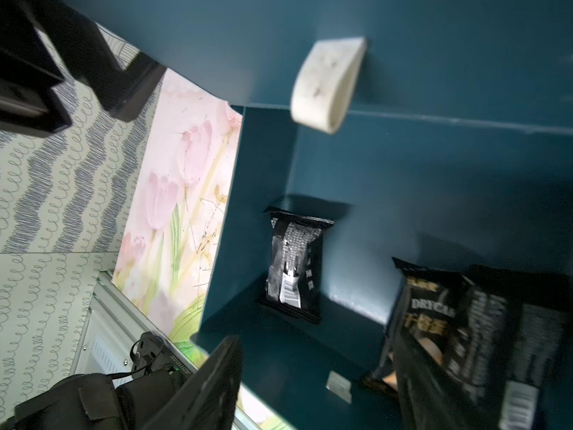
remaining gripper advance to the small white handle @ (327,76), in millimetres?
7 mm
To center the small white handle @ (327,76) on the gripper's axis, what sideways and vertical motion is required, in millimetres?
right by 2 mm, up by 89 mm
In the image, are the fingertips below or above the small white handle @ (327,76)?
below
